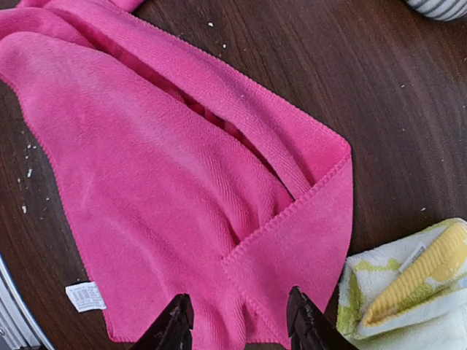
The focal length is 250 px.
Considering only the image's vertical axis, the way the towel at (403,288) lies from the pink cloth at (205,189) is down.
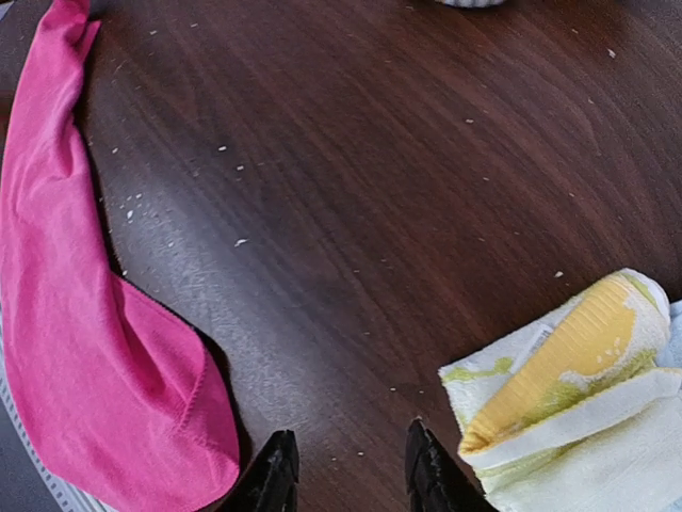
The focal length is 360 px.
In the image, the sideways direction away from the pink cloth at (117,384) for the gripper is right.
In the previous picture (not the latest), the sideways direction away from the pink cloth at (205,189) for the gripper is right.
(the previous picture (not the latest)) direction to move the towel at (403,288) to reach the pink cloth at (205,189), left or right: left
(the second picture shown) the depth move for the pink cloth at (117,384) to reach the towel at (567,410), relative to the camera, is closer
